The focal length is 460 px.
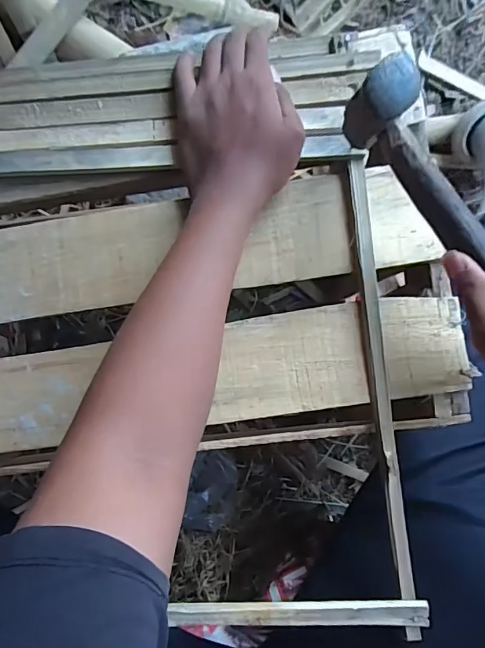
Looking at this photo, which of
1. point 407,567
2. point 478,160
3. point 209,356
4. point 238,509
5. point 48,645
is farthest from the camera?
point 478,160

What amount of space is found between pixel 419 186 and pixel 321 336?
0.136m

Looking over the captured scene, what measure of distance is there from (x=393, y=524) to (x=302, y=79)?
1.296ft

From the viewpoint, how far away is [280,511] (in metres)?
0.726

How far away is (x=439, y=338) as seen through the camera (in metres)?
0.439

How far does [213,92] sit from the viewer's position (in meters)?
0.421

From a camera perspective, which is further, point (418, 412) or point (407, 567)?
point (418, 412)

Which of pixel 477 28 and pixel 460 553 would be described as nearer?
pixel 460 553

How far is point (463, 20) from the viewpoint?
875 mm

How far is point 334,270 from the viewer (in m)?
0.451

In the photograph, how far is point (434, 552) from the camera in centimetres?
44.8

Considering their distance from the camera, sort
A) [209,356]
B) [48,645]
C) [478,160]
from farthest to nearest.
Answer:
[478,160]
[209,356]
[48,645]

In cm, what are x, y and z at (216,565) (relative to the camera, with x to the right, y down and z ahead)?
(-3.8, 36.3, 64.0)

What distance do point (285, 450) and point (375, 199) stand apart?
1.394 ft

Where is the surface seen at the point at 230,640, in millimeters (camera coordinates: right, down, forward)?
(-12, 357, 469)

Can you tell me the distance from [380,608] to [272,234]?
342 mm

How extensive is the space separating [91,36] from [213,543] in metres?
0.788

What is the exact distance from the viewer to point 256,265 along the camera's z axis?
45.1 centimetres

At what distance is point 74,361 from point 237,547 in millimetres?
411

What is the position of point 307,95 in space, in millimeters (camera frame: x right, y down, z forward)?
(51, -191, 457)

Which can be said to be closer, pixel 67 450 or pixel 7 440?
pixel 67 450

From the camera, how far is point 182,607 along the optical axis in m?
0.357

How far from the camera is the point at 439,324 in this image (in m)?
0.442
